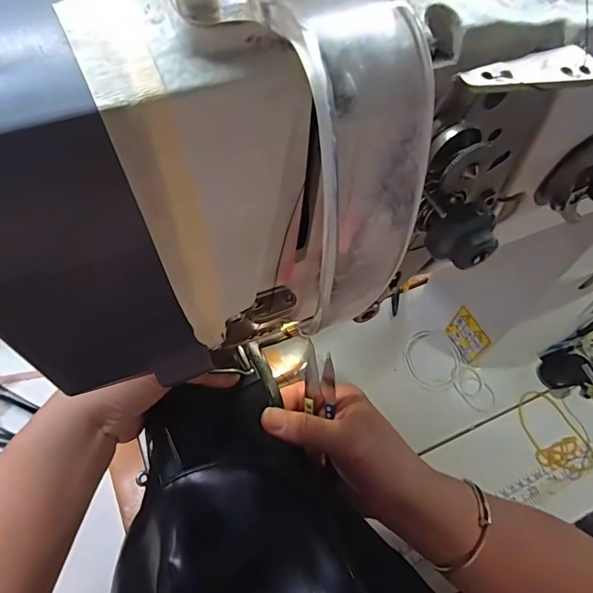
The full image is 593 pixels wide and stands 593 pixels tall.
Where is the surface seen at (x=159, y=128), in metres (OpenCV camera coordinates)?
(-0.031, -0.038, 0.100)

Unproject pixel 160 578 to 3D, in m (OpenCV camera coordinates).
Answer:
(-0.069, 0.143, 0.223)

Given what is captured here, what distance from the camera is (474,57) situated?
0.401 feet

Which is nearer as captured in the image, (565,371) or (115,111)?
(115,111)

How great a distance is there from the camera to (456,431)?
48.5cm

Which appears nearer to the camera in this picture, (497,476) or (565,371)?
(497,476)

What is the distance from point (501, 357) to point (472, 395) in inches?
2.38

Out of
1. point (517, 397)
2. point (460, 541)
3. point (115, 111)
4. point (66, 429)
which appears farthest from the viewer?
point (517, 397)

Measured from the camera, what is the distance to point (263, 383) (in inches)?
12.00

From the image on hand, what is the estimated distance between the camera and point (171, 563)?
223 mm

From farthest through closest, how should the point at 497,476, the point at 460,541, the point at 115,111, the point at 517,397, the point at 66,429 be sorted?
the point at 517,397 → the point at 497,476 → the point at 460,541 → the point at 66,429 → the point at 115,111

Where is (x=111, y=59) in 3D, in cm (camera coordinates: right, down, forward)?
(-4.0, -5.1, 9.5)

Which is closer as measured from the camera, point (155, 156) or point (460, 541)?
point (155, 156)

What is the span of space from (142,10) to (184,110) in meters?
0.024

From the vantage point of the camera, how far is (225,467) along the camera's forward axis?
263 millimetres

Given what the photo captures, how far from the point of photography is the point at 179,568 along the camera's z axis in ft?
0.731

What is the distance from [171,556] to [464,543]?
0.620ft

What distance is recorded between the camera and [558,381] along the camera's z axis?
0.504m

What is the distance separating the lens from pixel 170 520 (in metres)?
0.247

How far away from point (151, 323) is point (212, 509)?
0.431 feet

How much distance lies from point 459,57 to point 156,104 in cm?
8.2

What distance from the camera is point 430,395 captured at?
1.646 ft

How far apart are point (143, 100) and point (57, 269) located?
68 mm
